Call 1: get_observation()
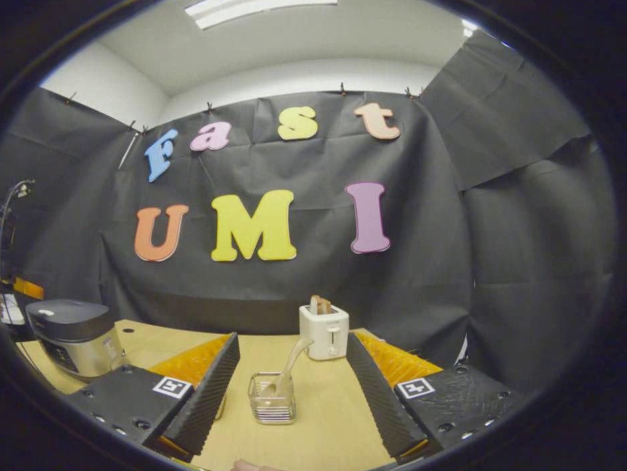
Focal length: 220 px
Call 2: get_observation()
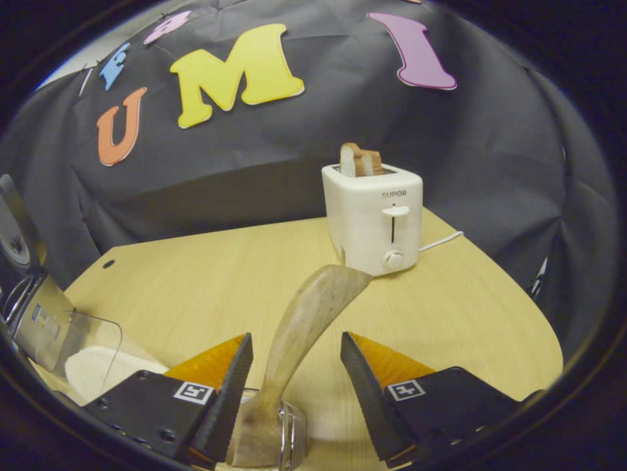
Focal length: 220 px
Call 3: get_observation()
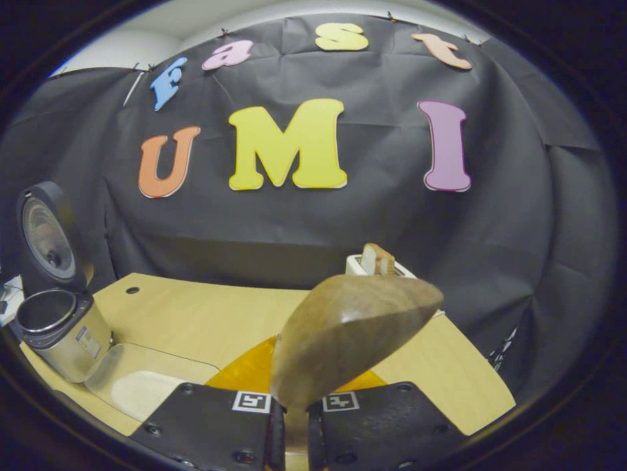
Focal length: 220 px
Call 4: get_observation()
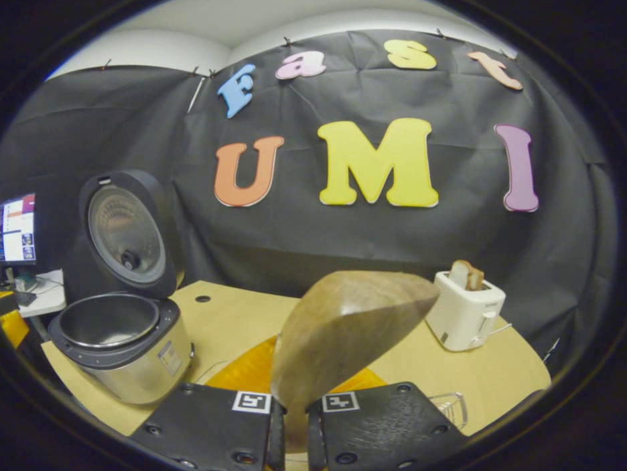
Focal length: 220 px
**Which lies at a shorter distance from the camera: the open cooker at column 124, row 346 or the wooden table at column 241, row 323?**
the open cooker

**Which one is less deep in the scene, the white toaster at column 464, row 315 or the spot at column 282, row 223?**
the white toaster at column 464, row 315

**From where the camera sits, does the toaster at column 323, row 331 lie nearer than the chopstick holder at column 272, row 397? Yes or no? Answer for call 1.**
no

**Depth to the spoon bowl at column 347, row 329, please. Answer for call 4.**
55 millimetres

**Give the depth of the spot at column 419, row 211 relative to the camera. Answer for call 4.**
576 millimetres

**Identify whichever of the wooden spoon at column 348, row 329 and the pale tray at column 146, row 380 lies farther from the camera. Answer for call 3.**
the pale tray

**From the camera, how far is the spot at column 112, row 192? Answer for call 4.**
233 millimetres

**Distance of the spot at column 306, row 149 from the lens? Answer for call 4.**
732 millimetres

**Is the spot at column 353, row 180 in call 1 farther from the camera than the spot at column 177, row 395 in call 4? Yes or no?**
yes

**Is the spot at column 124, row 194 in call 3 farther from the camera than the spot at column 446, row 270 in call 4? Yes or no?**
yes

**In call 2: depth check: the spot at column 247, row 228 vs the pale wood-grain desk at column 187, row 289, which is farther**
the spot at column 247, row 228

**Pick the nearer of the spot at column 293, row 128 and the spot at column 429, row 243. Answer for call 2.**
the spot at column 429, row 243

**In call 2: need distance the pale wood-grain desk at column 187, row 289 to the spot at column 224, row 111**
476 millimetres

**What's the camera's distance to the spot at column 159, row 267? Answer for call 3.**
755 millimetres

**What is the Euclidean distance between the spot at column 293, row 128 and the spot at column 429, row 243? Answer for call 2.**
389 millimetres

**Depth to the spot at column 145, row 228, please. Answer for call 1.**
896 millimetres

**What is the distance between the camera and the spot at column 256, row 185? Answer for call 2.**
524 millimetres

